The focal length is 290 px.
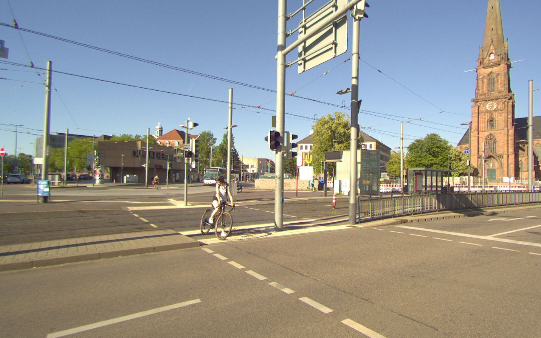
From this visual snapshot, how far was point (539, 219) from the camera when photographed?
39.9ft

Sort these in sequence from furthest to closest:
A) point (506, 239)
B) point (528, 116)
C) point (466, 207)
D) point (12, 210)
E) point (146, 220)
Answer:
point (528, 116) > point (466, 207) > point (12, 210) > point (146, 220) > point (506, 239)

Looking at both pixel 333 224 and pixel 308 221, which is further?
pixel 308 221

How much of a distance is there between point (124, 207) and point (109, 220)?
3970 millimetres

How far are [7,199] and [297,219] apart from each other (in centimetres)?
1758

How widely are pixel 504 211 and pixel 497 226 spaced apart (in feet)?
24.8

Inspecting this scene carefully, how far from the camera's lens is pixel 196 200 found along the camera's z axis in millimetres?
18036

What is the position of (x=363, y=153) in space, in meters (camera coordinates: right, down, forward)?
(8.86, -1.42, 27.77)

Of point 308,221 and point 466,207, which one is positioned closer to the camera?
point 308,221

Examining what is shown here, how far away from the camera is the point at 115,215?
11.7 meters

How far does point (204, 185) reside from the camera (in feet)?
136

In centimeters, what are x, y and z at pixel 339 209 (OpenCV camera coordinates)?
(364, 205, 1533)

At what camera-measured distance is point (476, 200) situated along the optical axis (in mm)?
16676

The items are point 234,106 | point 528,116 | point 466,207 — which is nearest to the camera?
point 466,207

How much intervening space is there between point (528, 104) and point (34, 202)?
109 feet

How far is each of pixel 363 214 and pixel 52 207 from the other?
13.2m

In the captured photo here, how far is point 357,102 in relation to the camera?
10.8 metres

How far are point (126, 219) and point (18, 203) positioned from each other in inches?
324

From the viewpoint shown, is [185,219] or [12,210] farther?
[12,210]

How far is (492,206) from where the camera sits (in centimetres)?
1729

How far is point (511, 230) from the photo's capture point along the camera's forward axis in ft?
30.1

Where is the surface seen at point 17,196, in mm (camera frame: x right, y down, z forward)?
(-15888, 1673, 18536)

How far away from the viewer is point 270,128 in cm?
902
